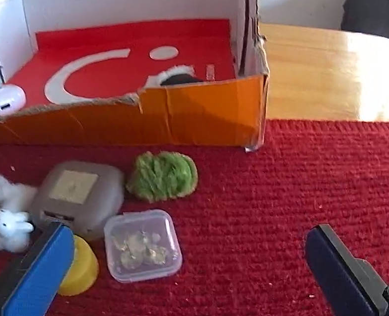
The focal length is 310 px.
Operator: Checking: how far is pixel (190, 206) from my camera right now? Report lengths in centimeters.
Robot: 17.3 cm.
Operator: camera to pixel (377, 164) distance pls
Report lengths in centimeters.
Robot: 19.4 cm.
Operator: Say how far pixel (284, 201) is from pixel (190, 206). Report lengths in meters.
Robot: 0.055 m.
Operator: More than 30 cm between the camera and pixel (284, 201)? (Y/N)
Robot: N.
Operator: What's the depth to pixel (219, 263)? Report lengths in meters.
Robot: 0.146 m.
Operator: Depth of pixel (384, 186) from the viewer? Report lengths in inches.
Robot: 7.0 in.
